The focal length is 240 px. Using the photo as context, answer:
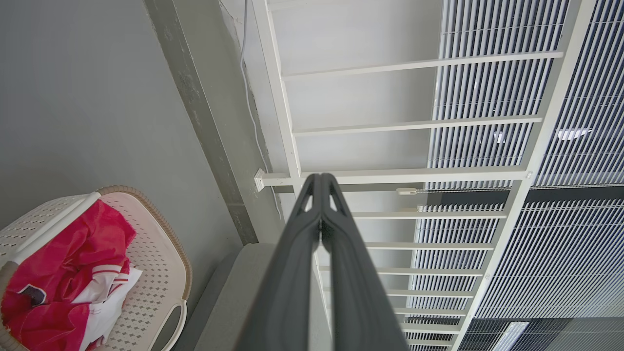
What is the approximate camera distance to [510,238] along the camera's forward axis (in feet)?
3.43

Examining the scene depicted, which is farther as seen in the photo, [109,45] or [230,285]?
[230,285]

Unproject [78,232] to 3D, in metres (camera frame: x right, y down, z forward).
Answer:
(-0.331, 0.093, 0.322)

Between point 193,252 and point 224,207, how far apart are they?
202 mm

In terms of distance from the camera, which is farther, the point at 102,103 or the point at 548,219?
the point at 548,219

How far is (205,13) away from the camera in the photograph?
664mm

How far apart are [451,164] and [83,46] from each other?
106.2 cm

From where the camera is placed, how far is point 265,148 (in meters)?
1.06

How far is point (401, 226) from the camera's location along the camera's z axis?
1.23 m

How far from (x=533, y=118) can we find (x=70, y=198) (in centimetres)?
108.2

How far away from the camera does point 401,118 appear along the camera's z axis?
39.42 inches

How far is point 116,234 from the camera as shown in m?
0.38

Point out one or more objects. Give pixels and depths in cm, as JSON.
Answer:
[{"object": "laundry basket", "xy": [161, 263], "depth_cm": 45.8}]

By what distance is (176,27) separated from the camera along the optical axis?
22.21 inches

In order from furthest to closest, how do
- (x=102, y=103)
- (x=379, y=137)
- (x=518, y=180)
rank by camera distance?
1. (x=379, y=137)
2. (x=518, y=180)
3. (x=102, y=103)

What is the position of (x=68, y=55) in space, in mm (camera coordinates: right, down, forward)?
(-419, -193, 385)

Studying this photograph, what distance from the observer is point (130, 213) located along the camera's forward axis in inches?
15.48

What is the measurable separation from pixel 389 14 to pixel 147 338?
1.08m
